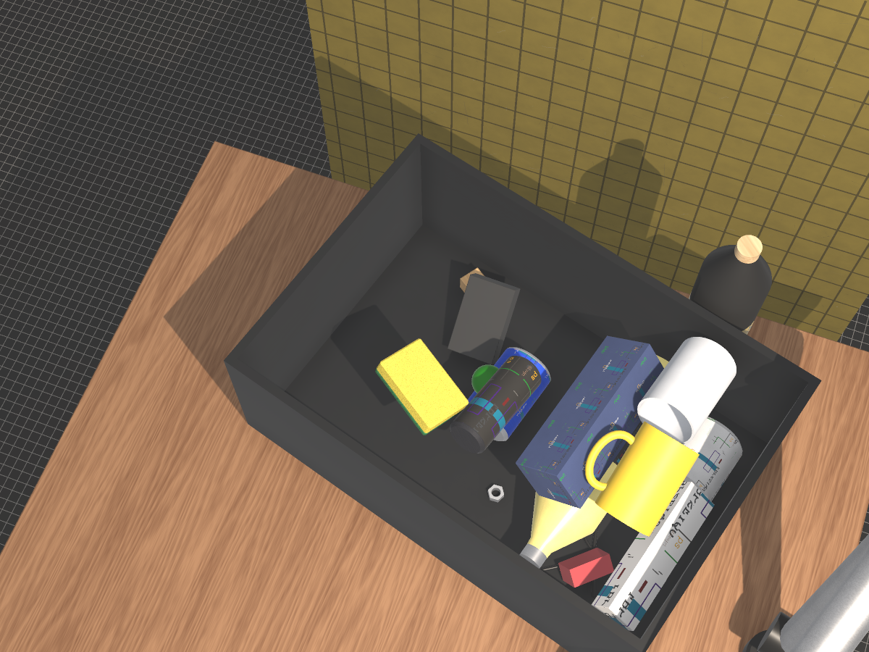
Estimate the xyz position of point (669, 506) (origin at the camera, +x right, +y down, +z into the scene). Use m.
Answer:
(0.289, 0.222, 1.616)

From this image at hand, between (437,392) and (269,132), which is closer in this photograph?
(437,392)

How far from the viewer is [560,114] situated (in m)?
2.238

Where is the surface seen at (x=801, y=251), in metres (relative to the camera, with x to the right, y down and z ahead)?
(0.653, -0.133, 2.341)

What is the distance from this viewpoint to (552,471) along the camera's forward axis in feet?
5.094

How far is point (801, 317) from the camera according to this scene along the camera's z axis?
254.7cm

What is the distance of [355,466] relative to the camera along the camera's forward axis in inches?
62.83

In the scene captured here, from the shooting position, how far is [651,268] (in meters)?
2.588

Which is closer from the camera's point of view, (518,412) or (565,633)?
(565,633)

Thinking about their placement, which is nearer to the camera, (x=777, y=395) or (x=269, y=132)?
(x=777, y=395)

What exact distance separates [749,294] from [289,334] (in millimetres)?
581

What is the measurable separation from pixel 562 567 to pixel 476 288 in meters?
0.390

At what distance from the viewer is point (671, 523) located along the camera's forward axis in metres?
1.601

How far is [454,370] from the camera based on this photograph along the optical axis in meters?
1.822

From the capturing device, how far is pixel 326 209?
6.343ft

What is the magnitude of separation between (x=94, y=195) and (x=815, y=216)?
1629 mm

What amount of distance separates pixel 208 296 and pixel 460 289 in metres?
0.359

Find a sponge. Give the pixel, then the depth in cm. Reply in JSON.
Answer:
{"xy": [421, 386], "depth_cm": 161.9}
